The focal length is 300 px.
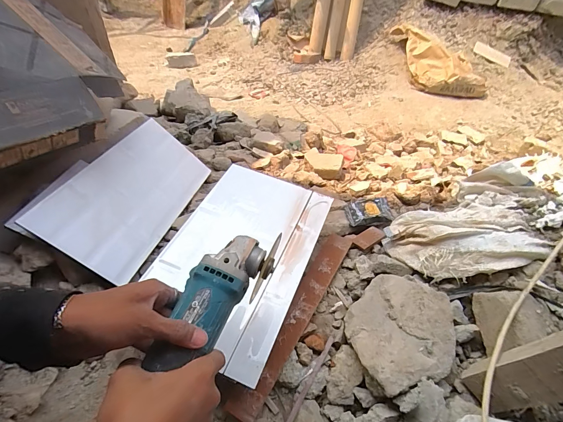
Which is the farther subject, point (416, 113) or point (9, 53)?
point (416, 113)

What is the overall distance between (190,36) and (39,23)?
2048mm

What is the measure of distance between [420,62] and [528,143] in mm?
657

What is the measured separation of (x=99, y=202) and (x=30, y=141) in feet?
0.492

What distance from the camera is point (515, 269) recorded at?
517 mm

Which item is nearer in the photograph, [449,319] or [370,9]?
[449,319]

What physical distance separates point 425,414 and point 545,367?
0.512ft

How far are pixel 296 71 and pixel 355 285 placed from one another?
55.19 inches

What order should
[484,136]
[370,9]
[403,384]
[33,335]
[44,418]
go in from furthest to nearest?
[370,9] → [484,136] → [44,418] → [403,384] → [33,335]

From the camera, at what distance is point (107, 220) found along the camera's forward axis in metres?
0.594

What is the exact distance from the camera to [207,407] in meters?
0.294

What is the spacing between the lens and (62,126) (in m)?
0.532

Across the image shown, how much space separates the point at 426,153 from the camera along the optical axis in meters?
1.169

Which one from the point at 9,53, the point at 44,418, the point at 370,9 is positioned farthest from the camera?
the point at 370,9

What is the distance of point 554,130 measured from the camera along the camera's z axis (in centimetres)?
136.3

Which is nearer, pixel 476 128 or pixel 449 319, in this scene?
pixel 449 319

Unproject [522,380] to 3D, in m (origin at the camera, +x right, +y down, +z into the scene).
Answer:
(0.303, 0.213, 0.371)

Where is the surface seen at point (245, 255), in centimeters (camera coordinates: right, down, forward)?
(-4.5, 5.7, 38.3)

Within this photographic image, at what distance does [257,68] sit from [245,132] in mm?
774

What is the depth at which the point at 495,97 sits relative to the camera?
1.508 meters

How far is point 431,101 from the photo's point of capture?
1449 millimetres

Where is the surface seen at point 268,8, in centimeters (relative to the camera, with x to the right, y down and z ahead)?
(-8.0, -128.3, 195.7)

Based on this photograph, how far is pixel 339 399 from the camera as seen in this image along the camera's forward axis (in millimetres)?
478
